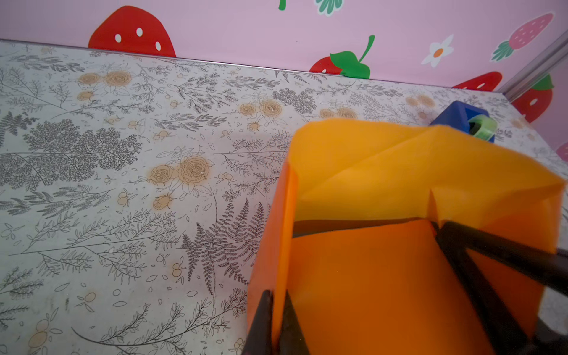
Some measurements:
Q1. Let me know the depth of the spot at pixel (249, 31).
A1. 38.7 centimeters.

Q2. Along the viewing direction, how far away is the spot at pixel (368, 32)?
A2. 40.6 centimeters.

Q3. State how much farther from the camera the spot at pixel (241, 41) is than the spot at pixel (283, 132).
A3. 6.6 centimeters.

Q4. Checking: how far is the spot at pixel (456, 14) from my camera right now?
A4. 39.3 centimeters.

